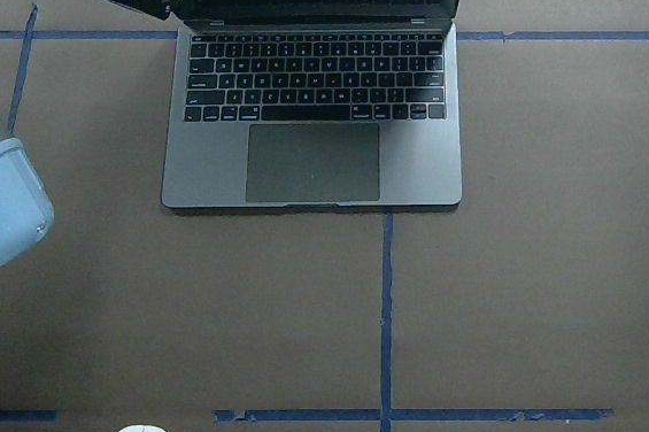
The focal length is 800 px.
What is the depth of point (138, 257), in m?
0.807
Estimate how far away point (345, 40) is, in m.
0.888
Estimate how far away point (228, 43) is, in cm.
88.6
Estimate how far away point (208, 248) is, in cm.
81.5
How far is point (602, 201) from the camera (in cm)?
83.0
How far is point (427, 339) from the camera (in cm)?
78.4
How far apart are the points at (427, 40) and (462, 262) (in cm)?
24.8
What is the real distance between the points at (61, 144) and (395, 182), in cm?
35.7
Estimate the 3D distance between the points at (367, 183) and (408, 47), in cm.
16.3
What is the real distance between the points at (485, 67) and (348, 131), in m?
0.169
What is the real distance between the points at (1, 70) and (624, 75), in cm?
68.3
